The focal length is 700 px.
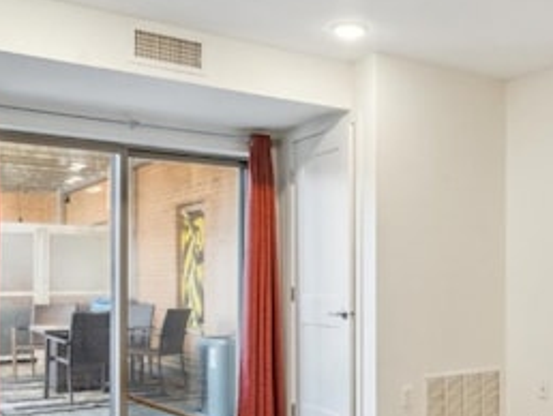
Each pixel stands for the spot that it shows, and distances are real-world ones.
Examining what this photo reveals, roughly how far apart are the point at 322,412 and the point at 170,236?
1.72 meters

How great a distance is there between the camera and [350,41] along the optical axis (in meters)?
4.17

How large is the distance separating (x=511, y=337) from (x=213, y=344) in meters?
2.29

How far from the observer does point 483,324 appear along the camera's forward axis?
458 cm

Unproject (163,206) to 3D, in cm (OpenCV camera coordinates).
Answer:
(-77, 0, 541)

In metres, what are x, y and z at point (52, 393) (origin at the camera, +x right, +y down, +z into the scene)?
(-1.49, 1.29, 5.20)

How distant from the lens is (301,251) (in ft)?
16.8

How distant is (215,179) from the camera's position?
554 centimetres

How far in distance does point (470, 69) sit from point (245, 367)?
262cm

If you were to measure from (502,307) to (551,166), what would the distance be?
3.39ft

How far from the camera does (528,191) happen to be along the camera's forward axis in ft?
14.9

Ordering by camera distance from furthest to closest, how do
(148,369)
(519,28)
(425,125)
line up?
(148,369) > (425,125) > (519,28)

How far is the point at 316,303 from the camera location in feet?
16.0

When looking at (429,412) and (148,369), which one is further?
(148,369)

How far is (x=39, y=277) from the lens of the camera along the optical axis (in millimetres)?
5043

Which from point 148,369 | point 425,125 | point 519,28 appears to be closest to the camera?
point 519,28

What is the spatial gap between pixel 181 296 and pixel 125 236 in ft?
2.13

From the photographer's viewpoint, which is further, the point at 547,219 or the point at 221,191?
the point at 221,191

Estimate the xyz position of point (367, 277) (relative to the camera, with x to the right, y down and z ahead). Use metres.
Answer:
(0.57, 0.43, 4.34)

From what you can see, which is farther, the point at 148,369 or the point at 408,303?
the point at 148,369

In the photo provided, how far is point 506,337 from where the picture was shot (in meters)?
4.64

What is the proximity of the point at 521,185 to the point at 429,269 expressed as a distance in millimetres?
897

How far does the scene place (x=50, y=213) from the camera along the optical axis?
16.7 ft
